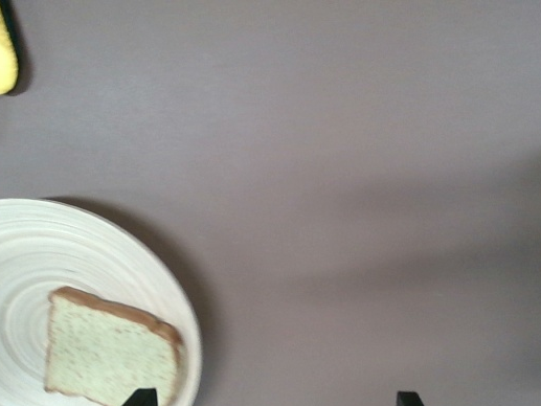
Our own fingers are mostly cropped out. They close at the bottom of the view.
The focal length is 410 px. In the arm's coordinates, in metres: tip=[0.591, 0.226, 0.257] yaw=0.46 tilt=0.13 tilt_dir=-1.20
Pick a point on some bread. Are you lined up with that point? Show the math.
Bread: pixel (112, 350)
Where the gripper would land: (296, 250)
Error right in the picture ≈ -0.187 m
Error up in the picture ≈ -0.094 m
Picture right, in the arm's axes = (cos(yaw), sin(yaw)) = (cos(0.46), sin(0.46)) = (0.896, 0.444)
Picture up, in the arm's axes = (-sin(yaw), cos(yaw)) = (-0.444, 0.896)
Move = error right × picture right + error up × picture up = -0.187 × (0.896, 0.444) + (-0.094) × (-0.444, 0.896) = (-0.126, -0.167) m
Target = tip + move = (0.591, 0.226) + (-0.126, -0.167) = (0.465, 0.059) m
Length of the move = √((-0.126)² + (-0.167)²) = 0.209 m
Lined up (within 0.02 m)? 0.209 ≥ 0.02, so no
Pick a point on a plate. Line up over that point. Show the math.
Plate: pixel (34, 246)
Where the gripper would land: (296, 250)
Error right in the picture ≈ -0.254 m
Error up in the picture ≈ 0.012 m
Picture right, in the arm's axes = (cos(yaw), sin(yaw)) = (cos(0.46), sin(0.46)) = (0.896, 0.444)
Picture up, in the arm's axes = (-sin(yaw), cos(yaw)) = (-0.444, 0.896)
Move = error right × picture right + error up × picture up = -0.254 × (0.896, 0.444) + 0.012 × (-0.444, 0.896) = (-0.233, -0.102) m
Target = tip + move = (0.591, 0.226) + (-0.233, -0.102) = (0.358, 0.124) m
Length of the move = √((-0.233)² + (-0.102)²) = 0.254 m
Lined up before the move (within 0.02 m)? 0.254 ≥ 0.02, so no
